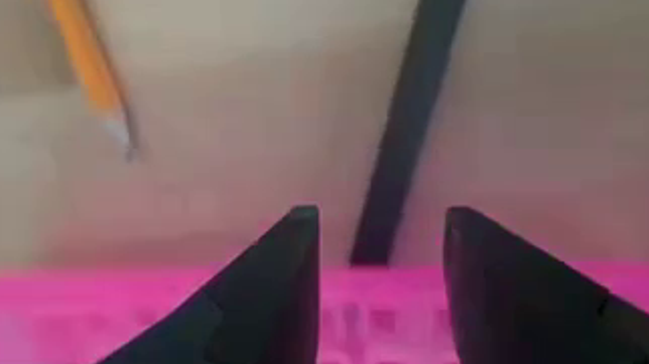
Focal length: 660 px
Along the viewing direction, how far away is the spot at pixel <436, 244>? 173 mm
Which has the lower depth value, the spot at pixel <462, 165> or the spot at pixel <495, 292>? the spot at pixel <495, 292>
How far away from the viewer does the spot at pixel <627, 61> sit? 146 mm
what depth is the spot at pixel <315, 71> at 161 mm
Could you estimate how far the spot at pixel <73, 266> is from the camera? 203 mm
